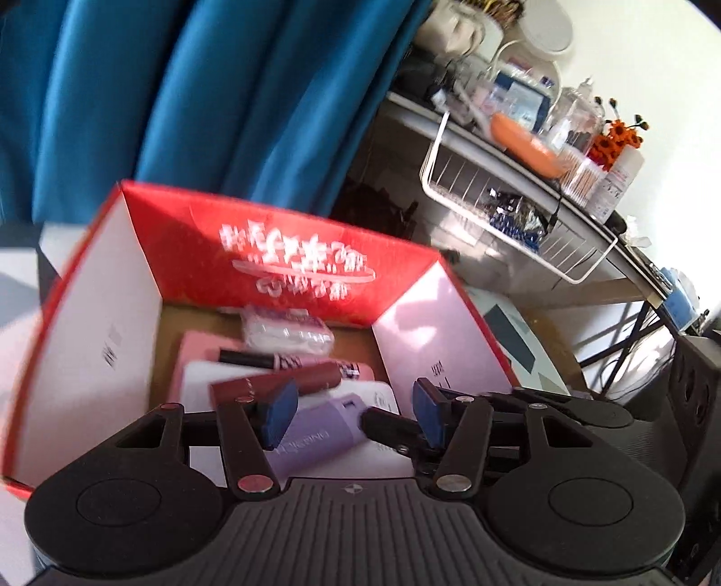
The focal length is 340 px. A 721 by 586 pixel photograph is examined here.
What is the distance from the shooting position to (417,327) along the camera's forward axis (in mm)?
324

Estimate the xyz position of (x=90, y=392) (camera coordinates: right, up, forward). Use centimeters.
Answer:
(-14.0, -4.7, 13.4)

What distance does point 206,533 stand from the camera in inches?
1.70

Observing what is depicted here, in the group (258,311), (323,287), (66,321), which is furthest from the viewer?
(323,287)

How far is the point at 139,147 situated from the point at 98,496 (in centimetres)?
35.9

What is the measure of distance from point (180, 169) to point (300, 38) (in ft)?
0.636

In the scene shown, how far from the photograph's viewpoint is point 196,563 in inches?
1.44

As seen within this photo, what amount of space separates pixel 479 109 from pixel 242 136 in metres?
0.373

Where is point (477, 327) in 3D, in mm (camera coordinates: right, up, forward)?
(103, -19, 268)

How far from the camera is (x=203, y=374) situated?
22.6 cm

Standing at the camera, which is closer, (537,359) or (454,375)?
(454,375)

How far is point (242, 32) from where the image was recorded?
0.729 ft

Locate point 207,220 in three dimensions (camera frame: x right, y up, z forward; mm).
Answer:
(-115, 66, 241)

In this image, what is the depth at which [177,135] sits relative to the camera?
277 mm

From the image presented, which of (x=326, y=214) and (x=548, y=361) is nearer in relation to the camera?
(x=326, y=214)

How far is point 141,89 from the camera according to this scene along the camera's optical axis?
8.76 inches

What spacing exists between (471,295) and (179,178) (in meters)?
0.499

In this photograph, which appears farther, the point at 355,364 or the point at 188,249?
the point at 355,364

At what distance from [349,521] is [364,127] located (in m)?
0.413

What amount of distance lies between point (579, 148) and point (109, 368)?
1043 millimetres

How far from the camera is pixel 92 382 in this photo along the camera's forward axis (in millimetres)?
138

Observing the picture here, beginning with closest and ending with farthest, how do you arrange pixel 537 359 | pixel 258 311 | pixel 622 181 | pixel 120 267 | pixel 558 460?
1. pixel 558 460
2. pixel 120 267
3. pixel 258 311
4. pixel 622 181
5. pixel 537 359

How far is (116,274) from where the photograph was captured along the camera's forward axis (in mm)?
188
